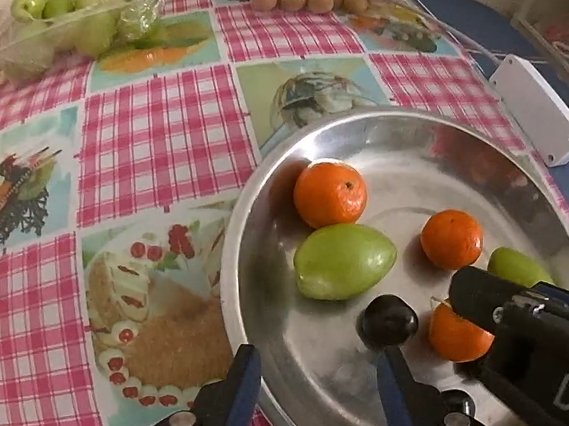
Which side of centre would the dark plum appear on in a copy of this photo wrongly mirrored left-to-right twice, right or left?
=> right
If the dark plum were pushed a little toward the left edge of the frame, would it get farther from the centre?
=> no
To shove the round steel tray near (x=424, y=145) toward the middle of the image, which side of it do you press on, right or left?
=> right
